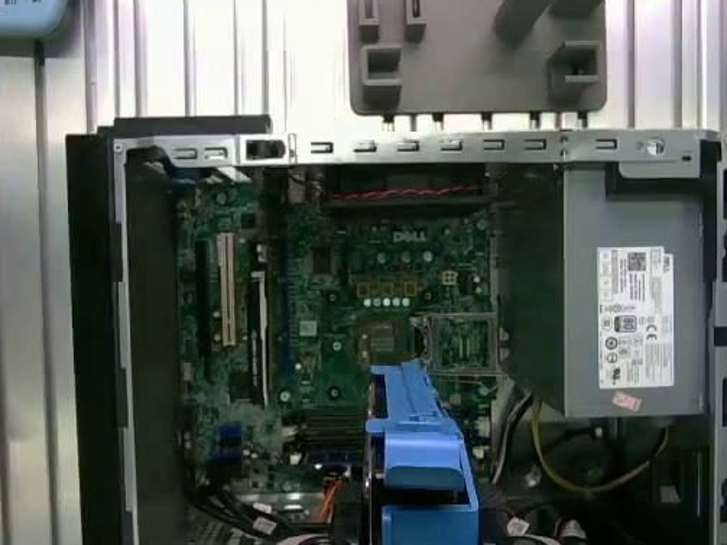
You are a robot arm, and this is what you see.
- lens-to-spot at pixel 508,492 distance: 0.454 m
- depth to the spot at pixel 584,370: 0.311 m
- the spot at pixel 396,156-the spot at pixel 522,237 closer to camera: the spot at pixel 396,156
